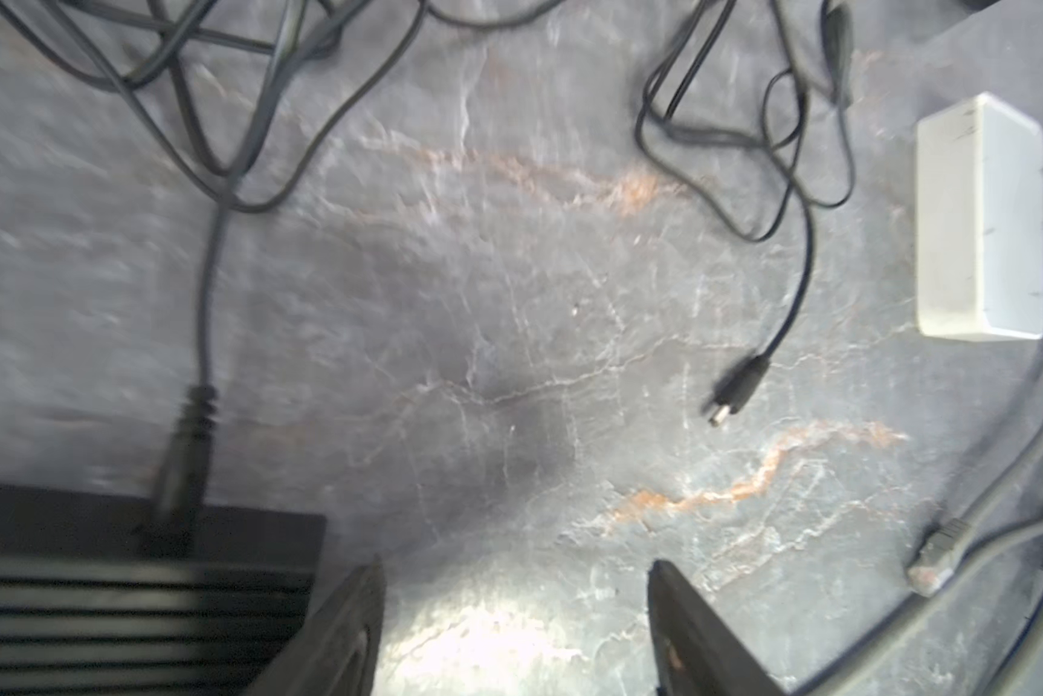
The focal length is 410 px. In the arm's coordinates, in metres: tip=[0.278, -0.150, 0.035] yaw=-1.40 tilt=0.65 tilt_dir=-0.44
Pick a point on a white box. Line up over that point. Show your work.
White box: pixel (979, 142)
Spot straight below the gripper: (468, 553)
Offset right in the image ≈ 0.233 m
Offset up in the image ≈ 0.146 m
Image right, in the arm's axes = (cos(yaw), sin(yaw)) = (cos(-1.40), sin(-1.40)) = (0.170, -0.985)
Image up, in the arm's axes = (-sin(yaw), cos(yaw)) = (0.985, 0.170)
Move = offset right × image right + offset up × image up = 0.233 × (0.170, -0.985) + 0.146 × (0.985, 0.170) = (0.183, -0.205) m
Target = tip + move = (0.278, -0.150) + (0.183, -0.205) = (0.461, -0.355) m
Distance to move = √(0.183² + (-0.205)²) = 0.275 m
Lined up to begin with (within 0.02 m)? 0.275 ≥ 0.02, so no
